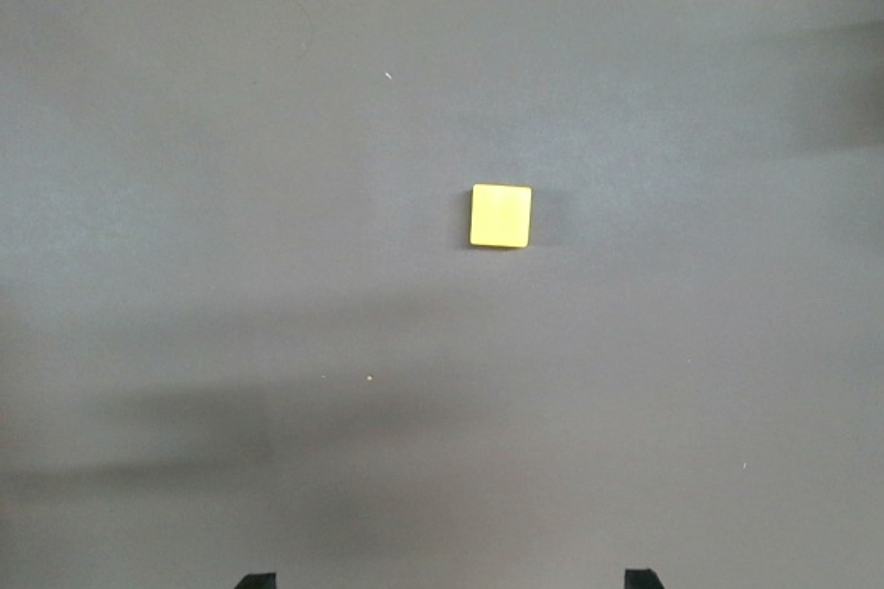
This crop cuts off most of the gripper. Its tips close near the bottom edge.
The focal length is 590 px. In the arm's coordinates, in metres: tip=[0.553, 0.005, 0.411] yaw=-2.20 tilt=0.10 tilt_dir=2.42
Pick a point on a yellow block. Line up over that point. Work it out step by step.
Yellow block: at (502, 206)
Going straight down, the gripper lands at: (479, 336)
Offset right in the picture ~ 0.023 m
Offset up in the picture ~ 0.119 m
Picture right, in the arm's axes = (cos(yaw), sin(yaw)) = (cos(-2.20), sin(-2.20)) = (-0.589, -0.808)
Picture up, in the arm's axes = (-sin(yaw), cos(yaw)) = (0.808, -0.589)
Move = offset right * picture right + offset up * picture up = 0.023 * (-0.589, -0.808) + 0.119 * (0.808, -0.589) = (0.083, -0.089) m
Target = tip + move = (0.553, 0.005) + (0.083, -0.089) = (0.636, -0.084) m
Distance to move = sqrt(0.083**2 + (-0.089)**2) = 0.122 m
Already lined up (within 0.02 m)? 0.122 >= 0.02, so no
